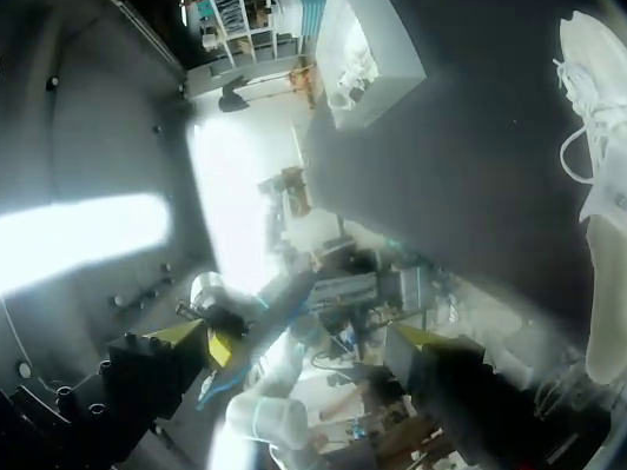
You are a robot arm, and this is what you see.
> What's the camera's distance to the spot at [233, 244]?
Approximately 4.411 meters.
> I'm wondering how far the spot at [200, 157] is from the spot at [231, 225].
Close to 1.458 meters.
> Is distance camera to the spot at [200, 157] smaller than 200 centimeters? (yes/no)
No
